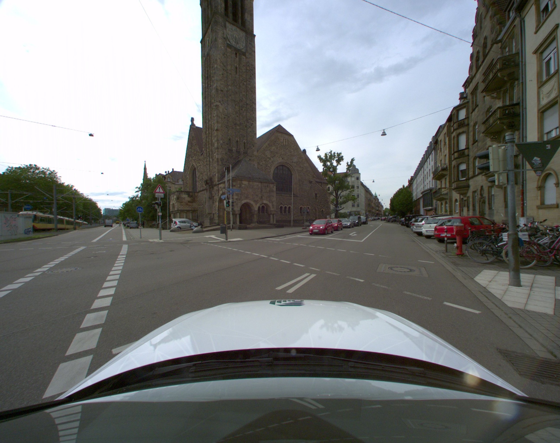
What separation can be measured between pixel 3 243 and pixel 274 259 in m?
19.8

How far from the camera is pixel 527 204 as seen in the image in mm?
14114

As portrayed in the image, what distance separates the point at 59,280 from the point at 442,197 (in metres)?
41.7

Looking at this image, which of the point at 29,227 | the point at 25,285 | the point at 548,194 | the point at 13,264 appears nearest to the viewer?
the point at 25,285

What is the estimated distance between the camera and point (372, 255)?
336 inches

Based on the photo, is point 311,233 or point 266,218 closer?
point 311,233

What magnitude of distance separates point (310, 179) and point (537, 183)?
3542cm

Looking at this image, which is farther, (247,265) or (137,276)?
(247,265)

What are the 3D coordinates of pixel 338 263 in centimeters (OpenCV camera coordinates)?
(184, 144, 712)

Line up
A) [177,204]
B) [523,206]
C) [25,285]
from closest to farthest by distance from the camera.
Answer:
[25,285] → [523,206] → [177,204]

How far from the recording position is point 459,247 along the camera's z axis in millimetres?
9721

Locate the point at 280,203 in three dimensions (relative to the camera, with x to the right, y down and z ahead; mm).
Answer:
(-624, -3365, 41270)

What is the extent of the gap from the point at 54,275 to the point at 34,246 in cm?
1194

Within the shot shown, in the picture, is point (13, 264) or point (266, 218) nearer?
point (13, 264)

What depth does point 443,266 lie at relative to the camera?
20.8 ft

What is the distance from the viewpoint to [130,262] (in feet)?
25.4

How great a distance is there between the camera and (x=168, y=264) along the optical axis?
24.0 ft

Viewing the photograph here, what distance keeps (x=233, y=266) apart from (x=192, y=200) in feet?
120

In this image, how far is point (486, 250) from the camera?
653 cm

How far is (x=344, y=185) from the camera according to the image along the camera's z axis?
225ft

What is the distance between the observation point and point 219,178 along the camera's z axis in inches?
1256

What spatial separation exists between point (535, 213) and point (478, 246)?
9.99m

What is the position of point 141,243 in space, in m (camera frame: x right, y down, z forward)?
(-10.32, 1.67, 15.20)
